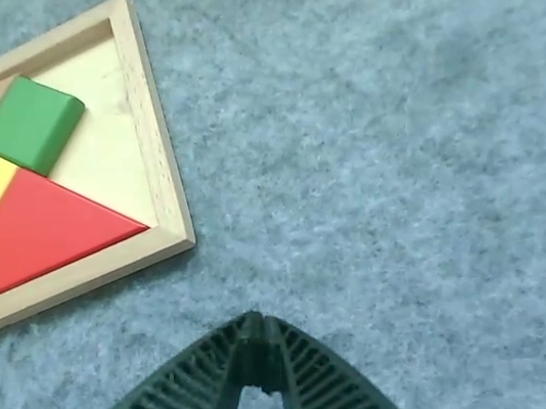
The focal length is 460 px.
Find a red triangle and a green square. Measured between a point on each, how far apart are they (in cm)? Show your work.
Red triangle: at (45, 227), depth ≈ 17.5 cm
Green square: at (31, 126), depth ≈ 19.0 cm
Offset across the image ≈ 4.4 cm
Depth offset = 19.0 − 17.5 = 1.5 cm
Total distance = √(offset across the image² + depth offset²) = √(4.4² + 1.5²) = 4.6 cm
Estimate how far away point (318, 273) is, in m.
0.154
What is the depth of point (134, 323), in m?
0.166
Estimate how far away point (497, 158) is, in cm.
14.9
